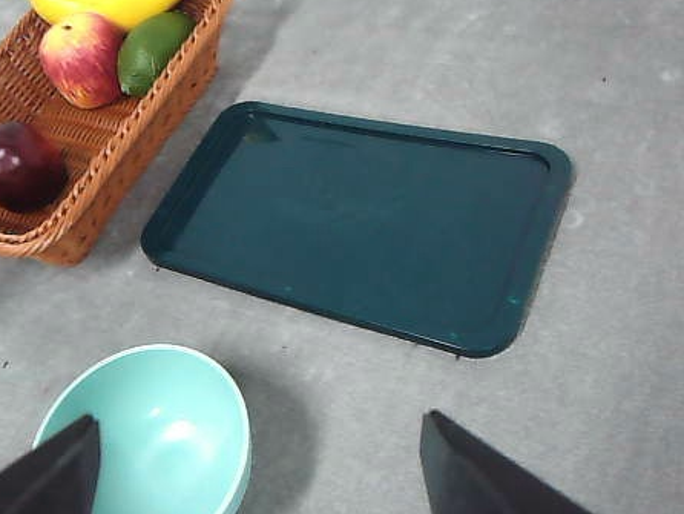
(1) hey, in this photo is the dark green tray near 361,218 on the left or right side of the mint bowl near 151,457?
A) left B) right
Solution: B)
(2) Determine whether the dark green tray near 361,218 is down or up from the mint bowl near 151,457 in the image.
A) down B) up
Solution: B)
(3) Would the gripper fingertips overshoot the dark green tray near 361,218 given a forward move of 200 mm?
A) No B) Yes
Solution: A)
